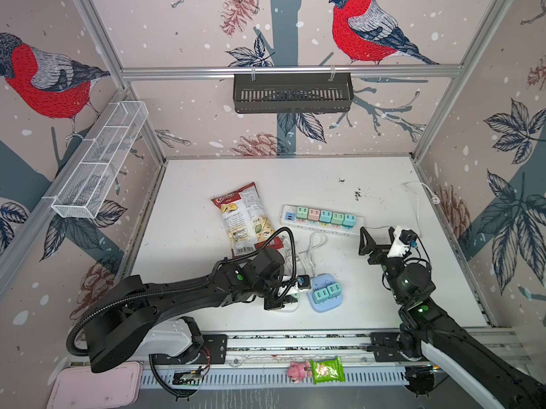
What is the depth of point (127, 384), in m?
0.681
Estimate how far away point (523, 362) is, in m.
0.734
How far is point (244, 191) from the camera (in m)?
1.041
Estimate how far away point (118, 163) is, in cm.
79.1
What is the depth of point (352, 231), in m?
0.954
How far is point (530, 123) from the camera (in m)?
0.678
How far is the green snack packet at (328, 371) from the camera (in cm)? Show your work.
Edges: (311, 373), (344, 369)
Actual size ~ 9.0 cm
Size in pixels = sqrt((344 - 311)**2 + (373 - 369)**2) = 33 px
Focal length ~ 270 px
Depth = focal length * actual size / size in pixels = 270 * 9.0 / 33 = 73.6 cm
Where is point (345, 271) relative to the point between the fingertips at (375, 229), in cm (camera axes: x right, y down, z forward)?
-6.6, 15.7, 9.0
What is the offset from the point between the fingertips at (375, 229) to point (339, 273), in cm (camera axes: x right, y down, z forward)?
-9.0, 16.3, 8.3
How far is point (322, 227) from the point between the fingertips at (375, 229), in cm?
21.0
